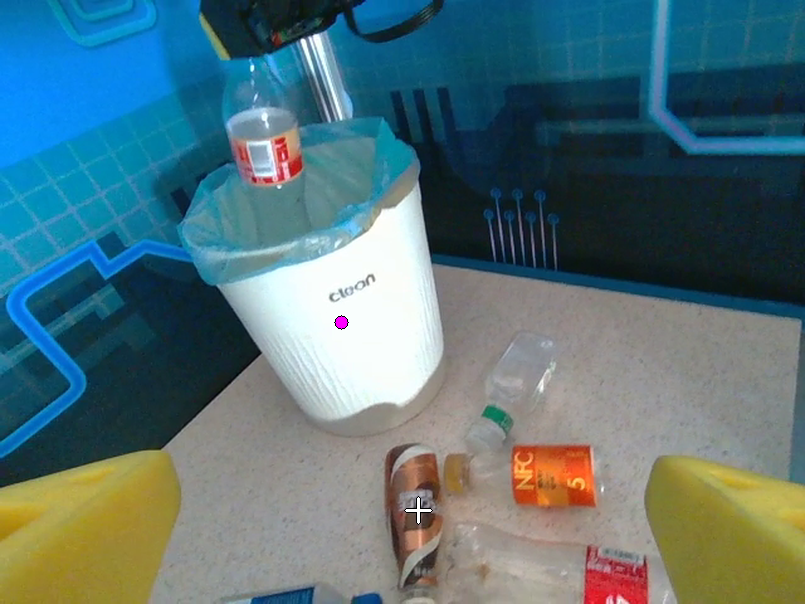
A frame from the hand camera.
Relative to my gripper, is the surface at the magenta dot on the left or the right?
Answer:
left
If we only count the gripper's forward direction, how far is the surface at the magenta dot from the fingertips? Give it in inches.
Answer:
14 inches
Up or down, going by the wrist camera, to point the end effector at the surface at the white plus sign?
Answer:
down
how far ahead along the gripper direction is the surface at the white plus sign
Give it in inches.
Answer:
10 inches
